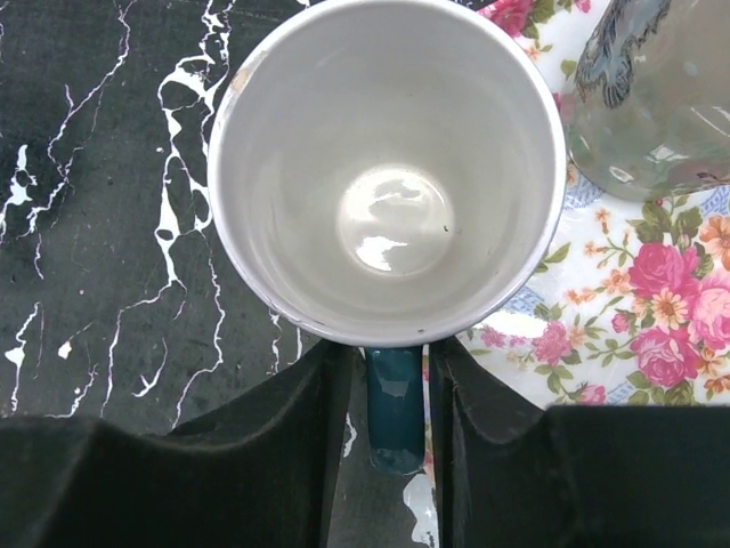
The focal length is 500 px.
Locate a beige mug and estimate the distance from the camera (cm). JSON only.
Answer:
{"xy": [727, 80], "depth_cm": 10.6}

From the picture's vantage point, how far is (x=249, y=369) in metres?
0.220

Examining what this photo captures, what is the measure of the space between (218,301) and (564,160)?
163 mm

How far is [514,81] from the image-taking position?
11.2cm

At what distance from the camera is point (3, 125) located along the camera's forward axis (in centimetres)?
23.2

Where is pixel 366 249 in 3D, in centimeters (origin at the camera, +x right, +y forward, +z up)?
(0.1, 15.1, 0.7)

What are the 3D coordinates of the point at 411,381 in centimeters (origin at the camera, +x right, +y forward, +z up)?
(1.2, 12.1, -2.7)

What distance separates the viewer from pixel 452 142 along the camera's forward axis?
0.138 meters

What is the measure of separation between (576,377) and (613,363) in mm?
17

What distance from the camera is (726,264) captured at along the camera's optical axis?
0.664 feet

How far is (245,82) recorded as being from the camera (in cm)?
11.4

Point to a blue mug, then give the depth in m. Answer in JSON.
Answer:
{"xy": [383, 170], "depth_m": 0.152}

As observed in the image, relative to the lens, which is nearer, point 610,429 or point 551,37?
point 610,429

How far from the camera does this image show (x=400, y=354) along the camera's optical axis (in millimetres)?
121

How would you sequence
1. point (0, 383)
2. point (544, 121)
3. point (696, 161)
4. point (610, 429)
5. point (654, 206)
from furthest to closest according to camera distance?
point (0, 383)
point (654, 206)
point (696, 161)
point (544, 121)
point (610, 429)

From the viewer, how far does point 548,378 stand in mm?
206

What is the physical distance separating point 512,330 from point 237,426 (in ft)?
0.512

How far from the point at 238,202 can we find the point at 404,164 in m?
0.056

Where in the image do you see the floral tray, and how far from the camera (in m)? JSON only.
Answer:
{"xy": [705, 308], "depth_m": 0.202}

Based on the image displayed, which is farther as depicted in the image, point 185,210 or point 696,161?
point 185,210
